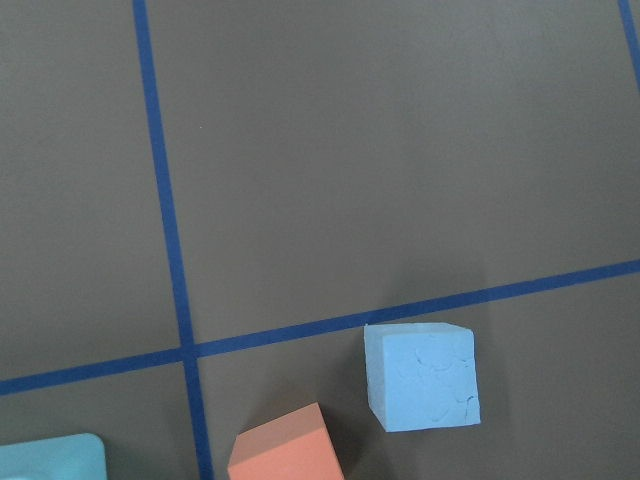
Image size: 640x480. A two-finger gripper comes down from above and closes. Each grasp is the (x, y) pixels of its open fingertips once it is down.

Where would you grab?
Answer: [[410, 304], [418, 434]]

